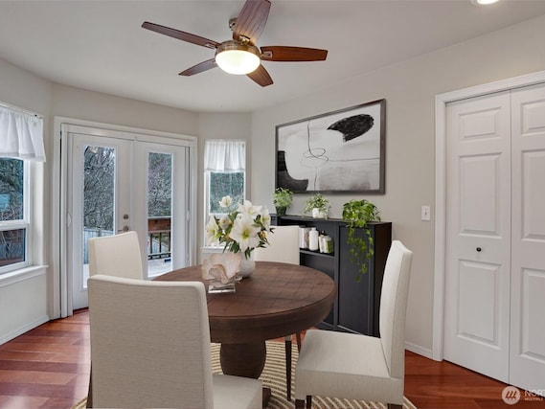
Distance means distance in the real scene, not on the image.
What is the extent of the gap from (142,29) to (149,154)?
6.63 feet

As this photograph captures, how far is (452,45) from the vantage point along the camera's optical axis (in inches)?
91.8

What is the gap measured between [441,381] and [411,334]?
474mm

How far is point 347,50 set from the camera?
244 cm

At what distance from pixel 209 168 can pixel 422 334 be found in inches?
127

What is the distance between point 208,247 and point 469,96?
3448 mm

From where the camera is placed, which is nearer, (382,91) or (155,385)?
(155,385)

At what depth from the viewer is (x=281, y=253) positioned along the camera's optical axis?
8.62 ft

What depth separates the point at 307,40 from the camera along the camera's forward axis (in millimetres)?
2283

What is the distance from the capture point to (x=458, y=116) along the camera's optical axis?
7.73ft

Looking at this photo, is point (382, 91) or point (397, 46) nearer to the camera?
point (397, 46)

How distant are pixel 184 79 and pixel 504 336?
11.4 ft

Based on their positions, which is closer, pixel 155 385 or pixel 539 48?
pixel 155 385

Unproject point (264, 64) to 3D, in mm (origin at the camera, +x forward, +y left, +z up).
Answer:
(2768, 66, 1257)

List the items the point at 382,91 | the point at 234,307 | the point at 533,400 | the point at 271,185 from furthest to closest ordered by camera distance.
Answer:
the point at 271,185, the point at 382,91, the point at 533,400, the point at 234,307

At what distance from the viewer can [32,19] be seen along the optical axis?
212cm

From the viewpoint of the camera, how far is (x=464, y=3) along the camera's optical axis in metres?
1.82

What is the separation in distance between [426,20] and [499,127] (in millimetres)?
912

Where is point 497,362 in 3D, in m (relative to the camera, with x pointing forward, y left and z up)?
(2.15, -1.62, -1.14)

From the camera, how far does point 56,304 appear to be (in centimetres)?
335

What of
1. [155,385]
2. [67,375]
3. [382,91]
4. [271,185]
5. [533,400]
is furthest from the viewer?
[271,185]

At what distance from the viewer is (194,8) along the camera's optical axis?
75.9 inches

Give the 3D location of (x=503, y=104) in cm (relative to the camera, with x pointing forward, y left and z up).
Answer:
(212, -164, 71)
